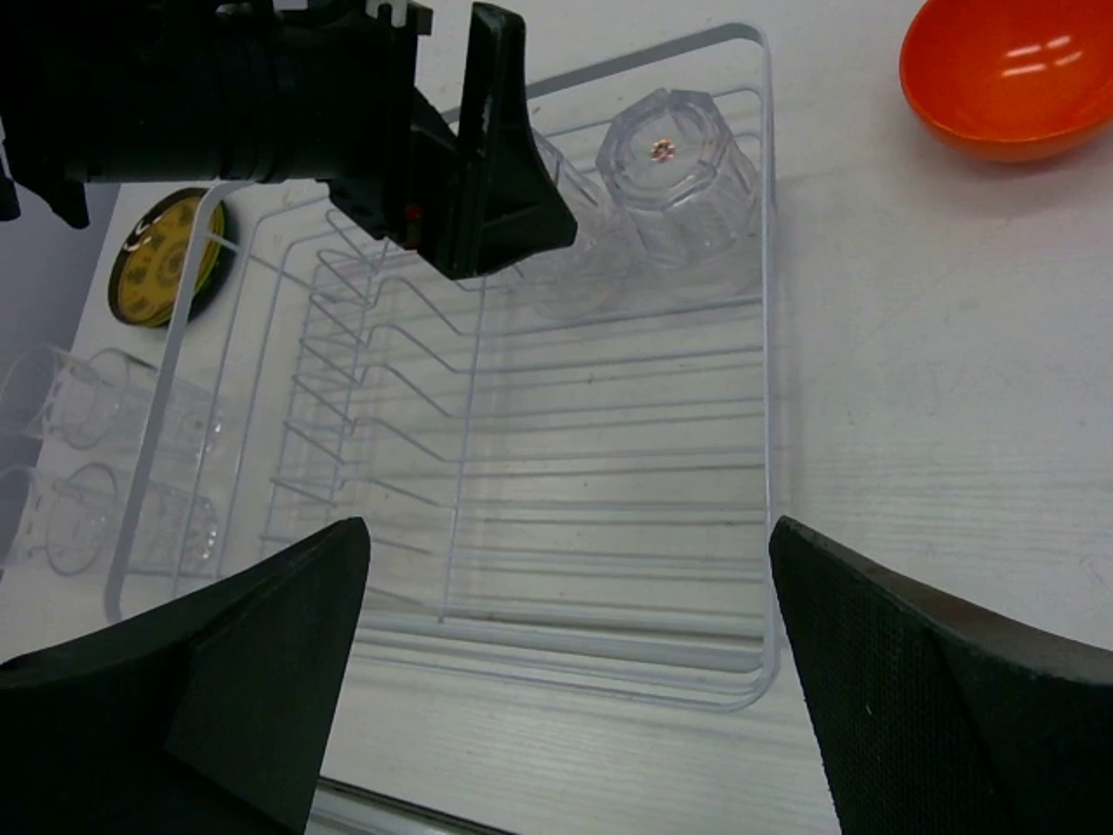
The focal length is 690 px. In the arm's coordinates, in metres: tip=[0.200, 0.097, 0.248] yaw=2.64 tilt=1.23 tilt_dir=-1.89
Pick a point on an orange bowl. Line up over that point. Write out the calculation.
Orange bowl: pixel (1006, 79)
Spot straight below the gripper: (778, 589)
Offset right in the image ~ 0.142 m
Offset up in the image ~ 0.250 m
Image right, in the arm's axes = (cos(yaw), sin(yaw)) = (cos(2.64), sin(2.64)) = (-0.877, 0.481)
Image up, in the arm's axes = (-sin(yaw), cos(yaw)) = (-0.481, -0.877)
Move = offset right * image right + offset up * image up = 0.142 * (-0.877, 0.481) + 0.250 * (-0.481, -0.877) = (-0.245, -0.151) m
New position = tip + move = (0.200, 0.097) + (-0.245, -0.151) = (-0.045, -0.054) m
Distance to move = sqrt((-0.245)**2 + (-0.151)**2) = 0.288 m
Lined up before moving (within 0.02 m)? 0.288 >= 0.02, so no
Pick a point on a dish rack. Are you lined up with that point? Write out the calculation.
Dish rack: pixel (559, 482)
Spot straight below the gripper: (778, 589)
Offset right in the image ~ -0.126 m
Offset up in the image ~ 0.069 m
Image right, in the arm's axes = (cos(yaw), sin(yaw)) = (cos(2.64), sin(2.64)) = (-0.877, 0.481)
Image up, in the arm's axes = (-sin(yaw), cos(yaw)) = (-0.481, -0.877)
Move = offset right * image right + offset up * image up = -0.126 * (-0.877, 0.481) + 0.069 * (-0.481, -0.877) = (0.077, -0.121) m
New position = tip + move = (0.200, 0.097) + (0.077, -0.121) = (0.277, -0.024) m
Distance to move = sqrt(0.077**2 + (-0.121)**2) = 0.143 m
Lined up (within 0.02 m)? 0.143 >= 0.02, so no
